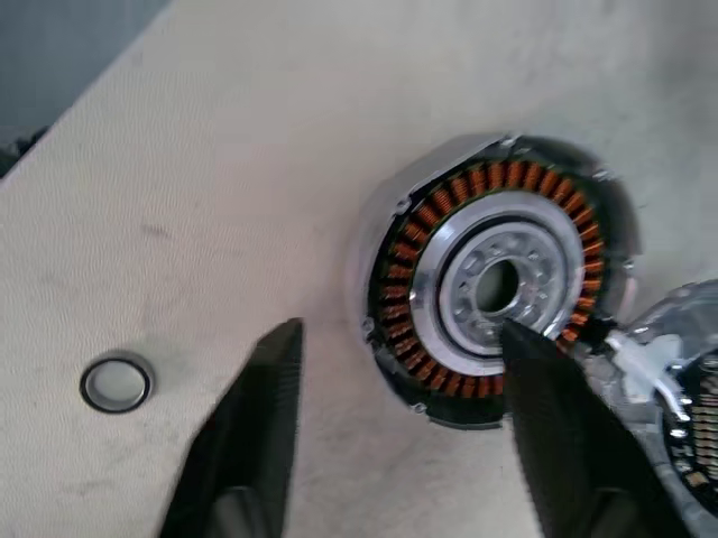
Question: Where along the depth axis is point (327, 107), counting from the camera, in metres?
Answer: Approximately 0.136 metres.

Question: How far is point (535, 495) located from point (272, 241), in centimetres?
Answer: My estimate is 9.8 centimetres.

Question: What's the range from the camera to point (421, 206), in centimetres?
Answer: I'd estimate 12.4 centimetres.

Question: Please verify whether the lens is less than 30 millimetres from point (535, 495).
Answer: no

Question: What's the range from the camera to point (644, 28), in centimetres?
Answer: The depth is 16.4 centimetres.

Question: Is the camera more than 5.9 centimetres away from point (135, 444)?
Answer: yes

